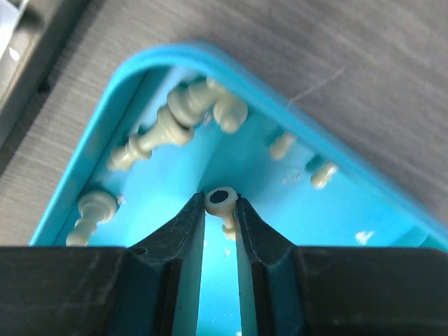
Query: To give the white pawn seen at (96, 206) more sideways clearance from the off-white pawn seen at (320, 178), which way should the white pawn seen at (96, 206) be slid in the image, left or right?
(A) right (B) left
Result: (B) left
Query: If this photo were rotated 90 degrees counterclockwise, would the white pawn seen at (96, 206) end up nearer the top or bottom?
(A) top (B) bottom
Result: (B) bottom
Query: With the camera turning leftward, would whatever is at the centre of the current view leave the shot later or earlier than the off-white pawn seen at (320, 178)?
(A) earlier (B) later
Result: (B) later
